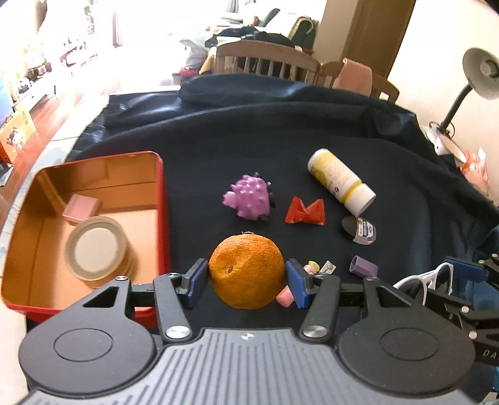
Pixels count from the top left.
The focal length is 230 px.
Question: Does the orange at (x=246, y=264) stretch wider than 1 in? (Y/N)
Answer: Y

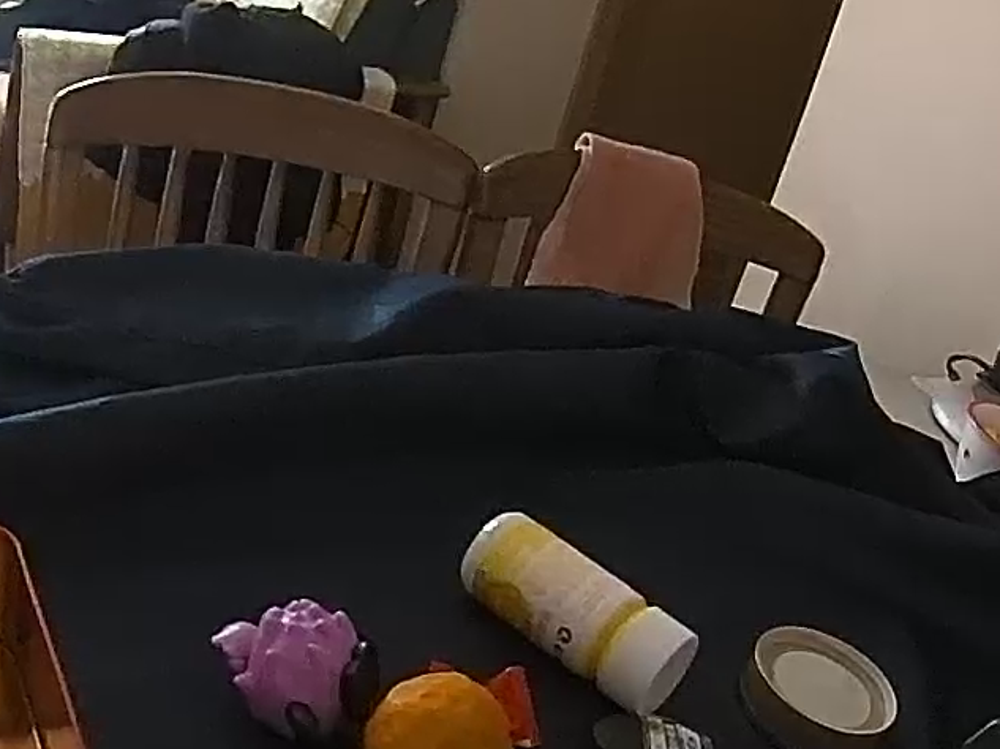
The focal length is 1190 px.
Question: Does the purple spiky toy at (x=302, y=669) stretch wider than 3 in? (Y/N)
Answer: N

